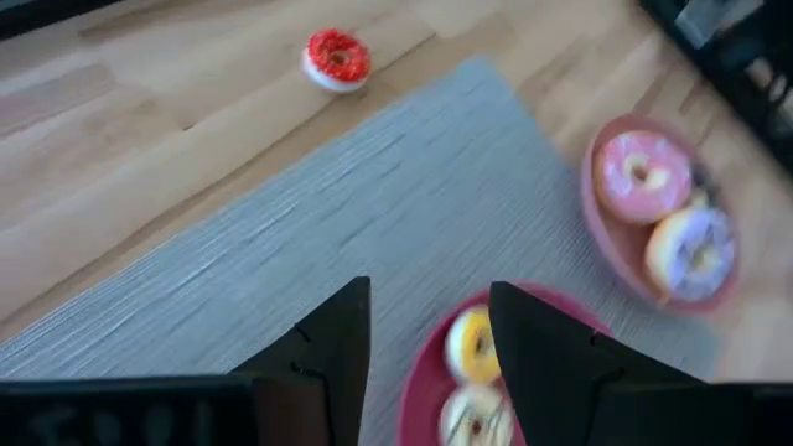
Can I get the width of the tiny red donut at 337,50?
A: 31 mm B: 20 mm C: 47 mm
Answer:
C
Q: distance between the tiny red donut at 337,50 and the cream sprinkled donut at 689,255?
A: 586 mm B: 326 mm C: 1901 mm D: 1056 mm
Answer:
B
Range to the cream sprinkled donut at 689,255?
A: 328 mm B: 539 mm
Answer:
A
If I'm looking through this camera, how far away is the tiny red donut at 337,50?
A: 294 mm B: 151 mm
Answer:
A
